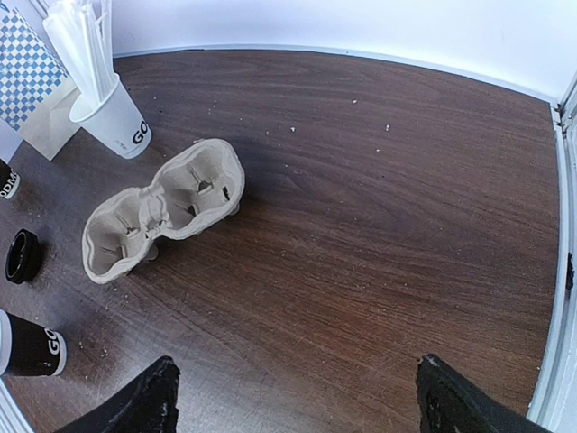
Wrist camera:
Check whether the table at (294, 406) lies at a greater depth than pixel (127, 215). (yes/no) no
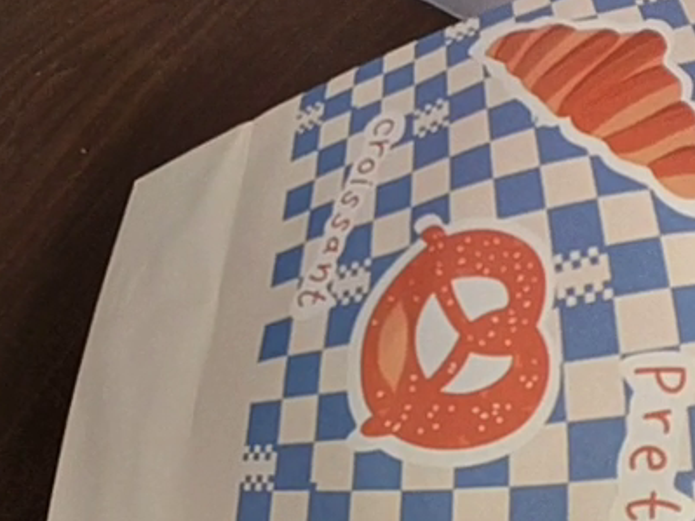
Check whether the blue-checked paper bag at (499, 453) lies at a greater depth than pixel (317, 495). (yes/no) no
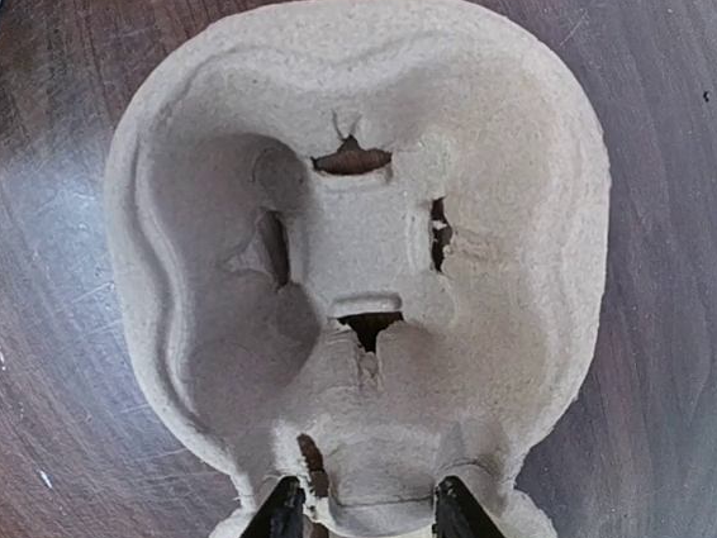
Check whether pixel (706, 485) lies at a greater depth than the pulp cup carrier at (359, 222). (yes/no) yes
